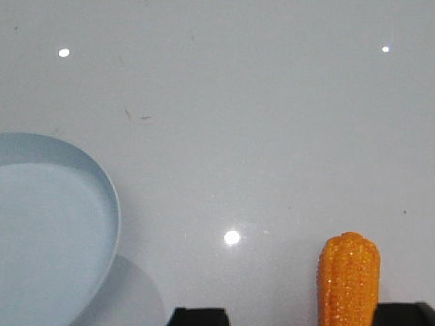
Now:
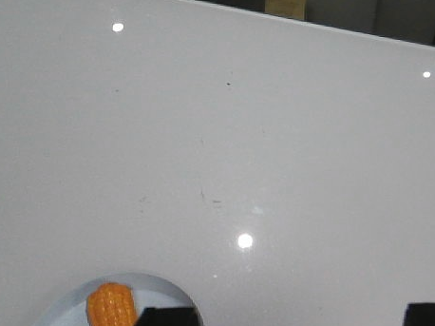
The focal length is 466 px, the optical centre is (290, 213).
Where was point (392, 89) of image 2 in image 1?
out of view
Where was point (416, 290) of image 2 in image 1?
[401, 168]
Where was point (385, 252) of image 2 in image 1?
[357, 135]
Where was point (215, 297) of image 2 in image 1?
[156, 218]
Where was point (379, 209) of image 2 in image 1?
[343, 92]
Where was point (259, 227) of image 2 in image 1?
[202, 135]
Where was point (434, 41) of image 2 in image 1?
out of view
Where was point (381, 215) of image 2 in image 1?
[346, 98]
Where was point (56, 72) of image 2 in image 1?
out of view
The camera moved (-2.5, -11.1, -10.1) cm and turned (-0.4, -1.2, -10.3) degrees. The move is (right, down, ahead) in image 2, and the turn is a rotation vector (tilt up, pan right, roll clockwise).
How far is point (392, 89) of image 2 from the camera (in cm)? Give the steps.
Match in image 1: out of view, so can't triangulate
Depth ≈ 70.3 cm
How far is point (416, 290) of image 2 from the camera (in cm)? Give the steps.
Match in image 1: (401, 168)
Lens distortion: small
Corrected for the turn = (401, 168) rotated by (0.4, 1.2, 10.3) degrees = (418, 186)
Shift in y = 186 - 290 = -104 px
Pixels from centre = 186 - 213 = -27 px
Depth = (focal length * move down - pixels from centre * move ahead) / shift = (466 * (-11.1) - (-27) * (-10.1)) / (-104) = (-5172.6 - 272.7) / (-104) = -5445.3 / (-104) = 52.4 cm
